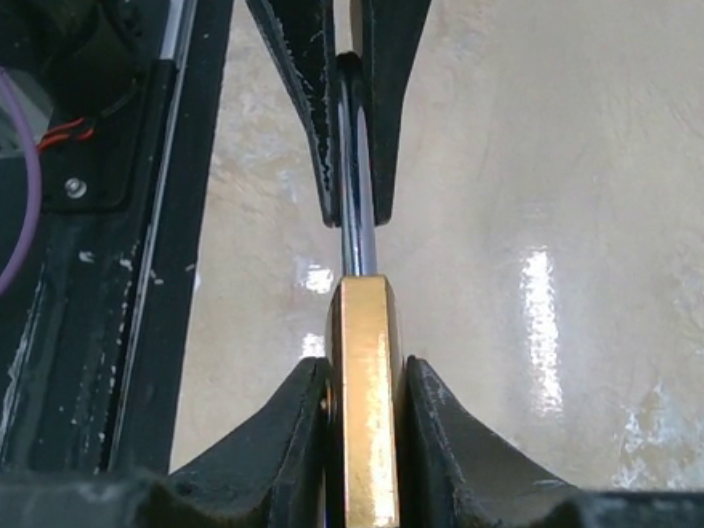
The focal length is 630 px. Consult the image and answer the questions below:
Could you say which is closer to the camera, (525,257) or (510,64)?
(525,257)

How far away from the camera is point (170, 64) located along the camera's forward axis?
47.6 cm

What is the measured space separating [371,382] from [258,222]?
31.3 centimetres

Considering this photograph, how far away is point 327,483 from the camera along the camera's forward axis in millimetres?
92

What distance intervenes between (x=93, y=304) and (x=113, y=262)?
1.17 inches

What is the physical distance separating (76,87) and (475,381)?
32.1cm

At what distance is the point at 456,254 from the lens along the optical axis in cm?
37.7

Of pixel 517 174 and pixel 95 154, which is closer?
pixel 517 174

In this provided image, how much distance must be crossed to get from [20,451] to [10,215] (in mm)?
163

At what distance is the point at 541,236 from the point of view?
0.37 m

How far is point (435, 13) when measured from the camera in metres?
0.46

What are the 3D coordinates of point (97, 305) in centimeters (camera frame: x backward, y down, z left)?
(-39.8, 2.6, 15.9)

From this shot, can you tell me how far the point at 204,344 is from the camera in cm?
37.9

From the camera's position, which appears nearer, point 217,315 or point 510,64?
point 217,315

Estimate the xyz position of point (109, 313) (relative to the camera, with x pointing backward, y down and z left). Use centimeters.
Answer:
(-39.5, 3.1, 15.0)

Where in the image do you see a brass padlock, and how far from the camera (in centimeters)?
[366, 400], 10.6 centimeters

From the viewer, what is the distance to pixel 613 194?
377 millimetres

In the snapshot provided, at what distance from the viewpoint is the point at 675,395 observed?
1.050ft
